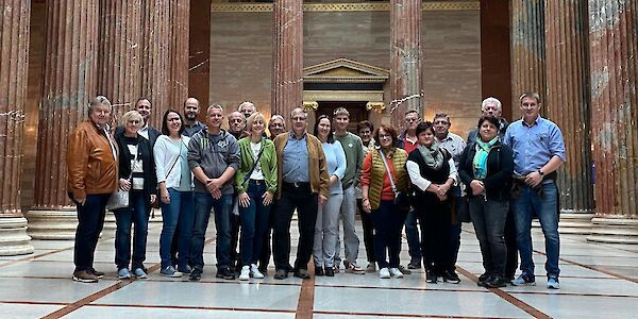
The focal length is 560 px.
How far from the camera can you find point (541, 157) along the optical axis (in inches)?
212

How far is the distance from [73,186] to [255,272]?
1930 millimetres

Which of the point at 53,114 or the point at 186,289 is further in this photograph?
the point at 53,114

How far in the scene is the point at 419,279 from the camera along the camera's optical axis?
5840 millimetres

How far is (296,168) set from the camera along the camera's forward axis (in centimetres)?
573

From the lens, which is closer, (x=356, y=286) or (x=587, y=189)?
(x=356, y=286)

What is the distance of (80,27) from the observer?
8.98 metres

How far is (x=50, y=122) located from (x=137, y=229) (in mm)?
4155

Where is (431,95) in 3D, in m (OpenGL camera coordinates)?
(4.74, 2.72, -23.83)

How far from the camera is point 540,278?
233 inches

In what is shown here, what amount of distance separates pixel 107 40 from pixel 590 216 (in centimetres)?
1010

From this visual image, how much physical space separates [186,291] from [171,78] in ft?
32.3

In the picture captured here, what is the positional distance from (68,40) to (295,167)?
5.24 metres

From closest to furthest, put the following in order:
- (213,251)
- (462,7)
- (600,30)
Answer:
(213,251), (600,30), (462,7)

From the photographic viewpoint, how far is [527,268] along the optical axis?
5473 mm

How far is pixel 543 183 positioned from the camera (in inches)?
209

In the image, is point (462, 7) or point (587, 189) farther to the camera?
point (462, 7)

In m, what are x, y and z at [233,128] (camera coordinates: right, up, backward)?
(-0.93, 0.34, -6.11)

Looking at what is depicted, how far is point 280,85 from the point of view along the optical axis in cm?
1570

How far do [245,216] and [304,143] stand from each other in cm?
97

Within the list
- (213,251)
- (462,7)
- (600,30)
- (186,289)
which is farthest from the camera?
(462,7)

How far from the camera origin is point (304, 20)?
80.9 ft

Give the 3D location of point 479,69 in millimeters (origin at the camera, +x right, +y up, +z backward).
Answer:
(6774, 3804, -23859)
